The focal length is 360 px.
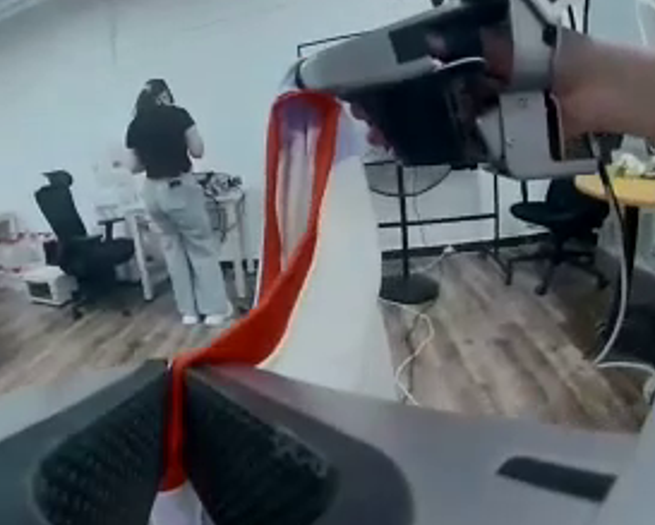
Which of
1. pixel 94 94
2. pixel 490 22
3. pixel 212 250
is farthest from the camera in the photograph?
pixel 94 94

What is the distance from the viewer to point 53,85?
8.052 ft

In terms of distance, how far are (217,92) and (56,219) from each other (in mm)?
1647

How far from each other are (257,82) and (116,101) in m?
1.290

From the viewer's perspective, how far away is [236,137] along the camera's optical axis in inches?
108.04

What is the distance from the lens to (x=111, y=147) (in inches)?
104.89

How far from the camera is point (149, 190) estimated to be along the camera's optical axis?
6.200 ft

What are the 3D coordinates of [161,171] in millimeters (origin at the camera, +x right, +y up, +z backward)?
(-905, 506, -1844)

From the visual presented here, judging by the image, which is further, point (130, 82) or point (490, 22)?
point (130, 82)

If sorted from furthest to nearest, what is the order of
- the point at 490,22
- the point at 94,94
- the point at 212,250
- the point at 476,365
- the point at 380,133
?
the point at 94,94, the point at 212,250, the point at 476,365, the point at 380,133, the point at 490,22

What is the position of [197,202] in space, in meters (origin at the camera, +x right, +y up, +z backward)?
(-0.721, 0.335, -1.966)

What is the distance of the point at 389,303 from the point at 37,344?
2.294 metres

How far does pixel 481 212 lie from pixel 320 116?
3.041 m

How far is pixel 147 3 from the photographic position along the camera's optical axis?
7.694 feet

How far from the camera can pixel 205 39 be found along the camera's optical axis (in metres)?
2.492

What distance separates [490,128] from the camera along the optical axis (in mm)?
213

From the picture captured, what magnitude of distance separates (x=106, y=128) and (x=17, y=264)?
1.625m

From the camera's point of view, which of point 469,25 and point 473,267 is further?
point 473,267

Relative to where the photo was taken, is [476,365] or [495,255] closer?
[476,365]

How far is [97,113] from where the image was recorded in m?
2.577

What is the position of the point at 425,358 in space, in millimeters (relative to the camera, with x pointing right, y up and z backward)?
(486, -464, -1898)

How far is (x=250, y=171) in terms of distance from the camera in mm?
2838

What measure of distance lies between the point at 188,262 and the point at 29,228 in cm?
229.7
